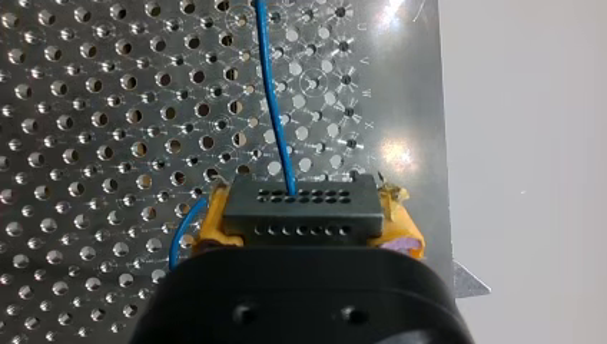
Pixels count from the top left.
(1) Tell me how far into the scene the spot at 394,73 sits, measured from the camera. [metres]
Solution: I'd say 0.282m.
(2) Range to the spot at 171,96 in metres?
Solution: It's roughly 0.272m from the lens.
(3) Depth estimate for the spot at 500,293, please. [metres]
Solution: Around 0.319m.
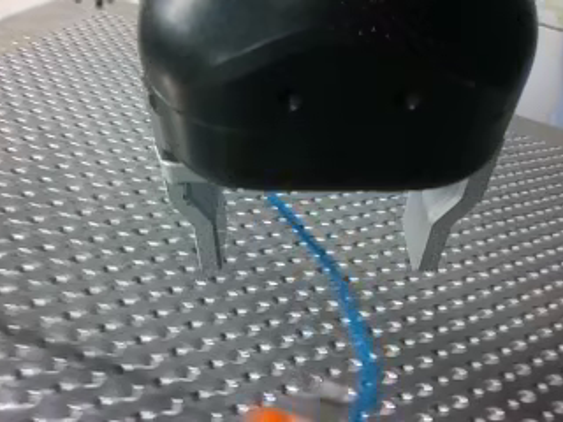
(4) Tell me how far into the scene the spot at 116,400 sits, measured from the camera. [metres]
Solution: I'd say 0.246m.
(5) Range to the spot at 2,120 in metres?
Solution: It's roughly 0.419m from the lens.
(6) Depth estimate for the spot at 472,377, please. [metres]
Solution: Around 0.305m.
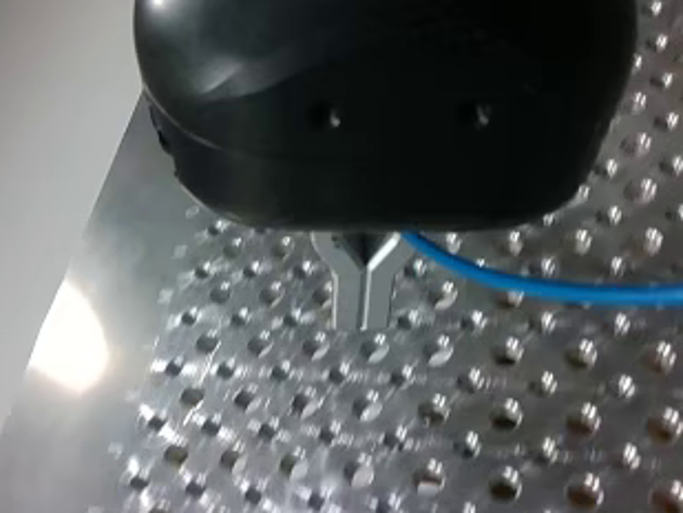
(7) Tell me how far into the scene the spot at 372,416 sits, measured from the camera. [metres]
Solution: I'd say 0.205m.
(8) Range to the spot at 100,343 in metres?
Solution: It's roughly 0.245m from the lens.
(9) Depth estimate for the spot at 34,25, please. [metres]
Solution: Around 1.790m.
